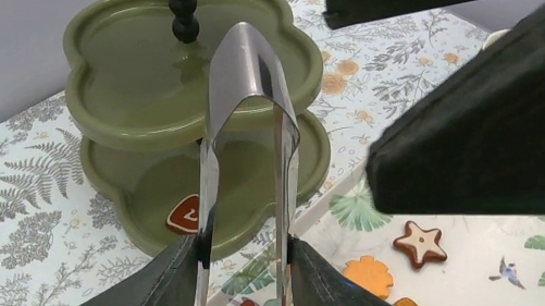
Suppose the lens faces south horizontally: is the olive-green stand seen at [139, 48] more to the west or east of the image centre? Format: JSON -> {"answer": "east"}
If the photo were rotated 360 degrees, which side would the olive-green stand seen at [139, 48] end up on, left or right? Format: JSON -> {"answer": "left"}
